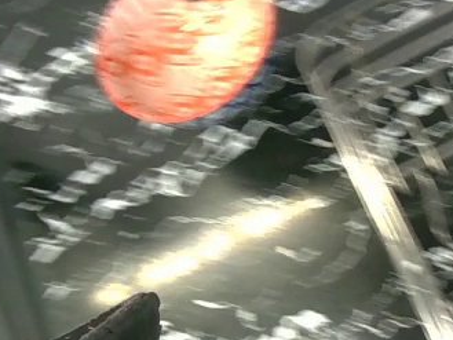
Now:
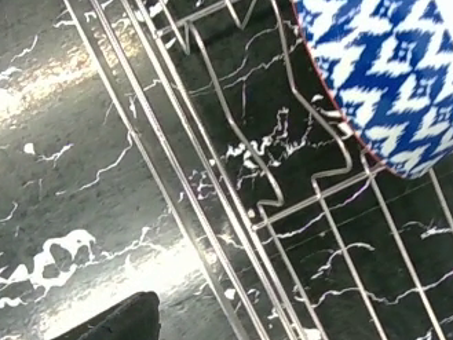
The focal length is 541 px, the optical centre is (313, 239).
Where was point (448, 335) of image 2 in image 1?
out of view
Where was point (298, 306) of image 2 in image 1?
out of view
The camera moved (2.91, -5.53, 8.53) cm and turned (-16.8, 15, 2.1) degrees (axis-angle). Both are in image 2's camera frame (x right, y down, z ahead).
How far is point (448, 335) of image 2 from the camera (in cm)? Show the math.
In image 1: out of view, so can't triangulate
Depth by eye ≈ 33.5 cm
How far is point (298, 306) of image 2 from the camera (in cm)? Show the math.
In image 1: out of view, so can't triangulate
Depth by eye ≈ 32.3 cm
